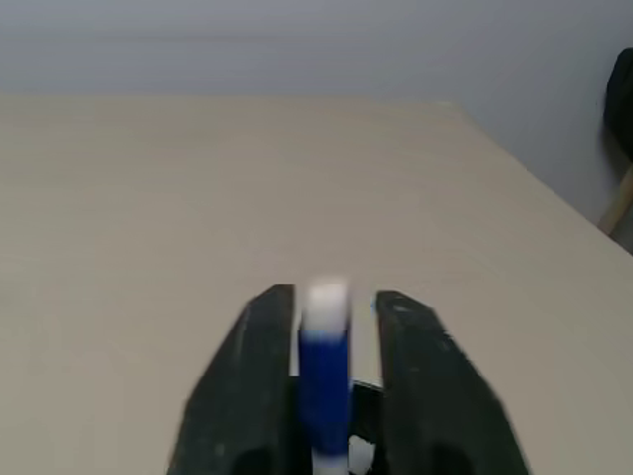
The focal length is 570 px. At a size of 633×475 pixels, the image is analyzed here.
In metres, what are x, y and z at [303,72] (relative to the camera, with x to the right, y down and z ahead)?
(-0.033, -0.398, 1.380)

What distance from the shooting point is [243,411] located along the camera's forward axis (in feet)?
0.276

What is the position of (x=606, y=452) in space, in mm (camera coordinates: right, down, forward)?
(160, 119, 317)

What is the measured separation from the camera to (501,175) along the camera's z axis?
71.8 centimetres

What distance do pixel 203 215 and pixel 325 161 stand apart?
0.220m

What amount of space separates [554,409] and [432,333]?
28.3 centimetres

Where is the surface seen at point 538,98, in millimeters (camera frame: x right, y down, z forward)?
(571, -358, 1511)

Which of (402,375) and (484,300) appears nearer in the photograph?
(402,375)

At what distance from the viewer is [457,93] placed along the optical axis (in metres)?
1.470

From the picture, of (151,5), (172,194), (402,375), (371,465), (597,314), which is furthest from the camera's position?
(151,5)

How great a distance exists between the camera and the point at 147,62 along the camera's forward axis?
1.309 m

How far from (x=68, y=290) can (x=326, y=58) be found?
3.558 ft

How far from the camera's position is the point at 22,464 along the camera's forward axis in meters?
0.274

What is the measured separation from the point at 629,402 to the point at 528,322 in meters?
0.089

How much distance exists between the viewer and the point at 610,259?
0.532 meters

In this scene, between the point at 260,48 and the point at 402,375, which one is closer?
the point at 402,375

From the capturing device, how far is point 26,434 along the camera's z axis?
291 millimetres

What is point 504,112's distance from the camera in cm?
151.6

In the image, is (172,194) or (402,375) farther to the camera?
(172,194)

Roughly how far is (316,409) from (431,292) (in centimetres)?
36.0

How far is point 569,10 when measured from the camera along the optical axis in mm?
1401

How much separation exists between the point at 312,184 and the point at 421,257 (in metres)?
0.186

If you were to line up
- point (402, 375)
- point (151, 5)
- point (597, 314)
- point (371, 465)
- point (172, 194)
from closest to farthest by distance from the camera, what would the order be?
point (402, 375) → point (371, 465) → point (597, 314) → point (172, 194) → point (151, 5)
